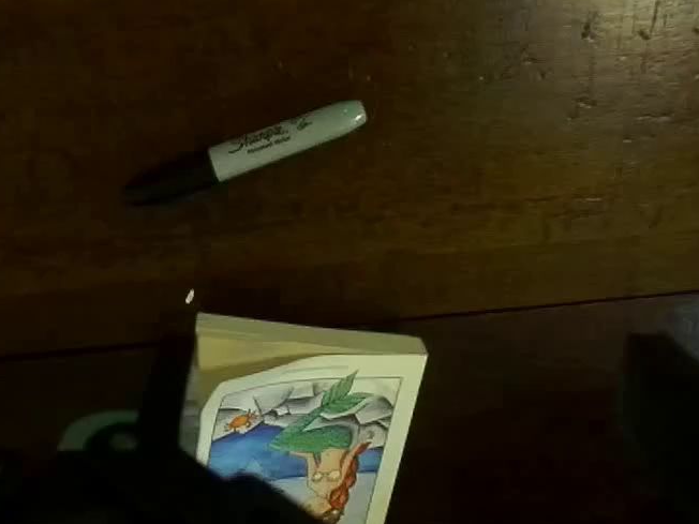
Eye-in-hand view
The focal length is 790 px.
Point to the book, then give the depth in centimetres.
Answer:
column 316, row 403, 43 cm
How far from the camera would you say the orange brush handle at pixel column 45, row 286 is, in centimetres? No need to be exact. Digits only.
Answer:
no orange brush handle in this image
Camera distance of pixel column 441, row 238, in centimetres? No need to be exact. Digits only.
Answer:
48
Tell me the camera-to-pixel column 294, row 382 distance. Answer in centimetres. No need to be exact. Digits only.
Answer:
42
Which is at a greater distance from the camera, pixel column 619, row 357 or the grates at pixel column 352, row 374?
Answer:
not visible
